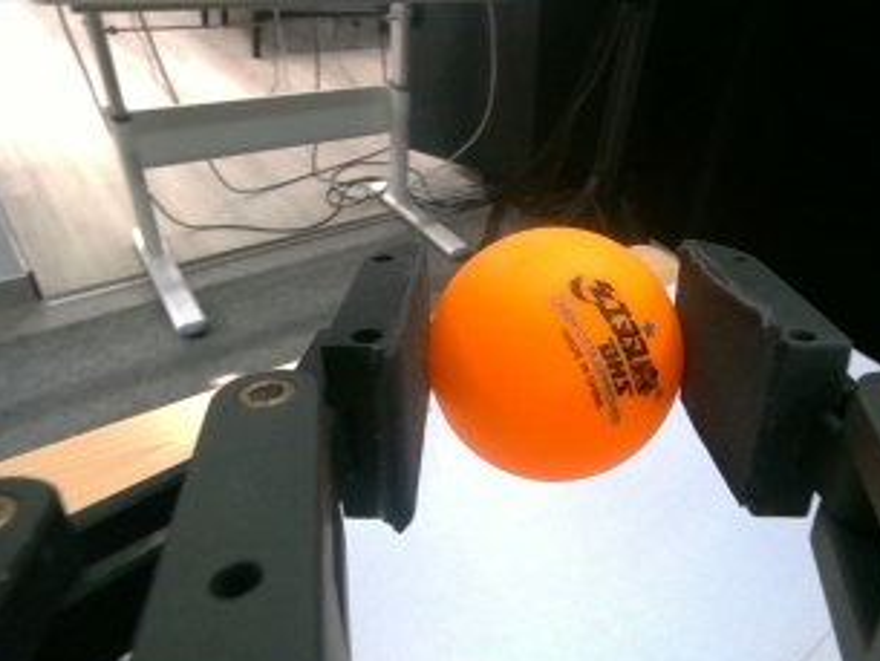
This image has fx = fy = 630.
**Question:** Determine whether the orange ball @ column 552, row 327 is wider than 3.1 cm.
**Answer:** yes

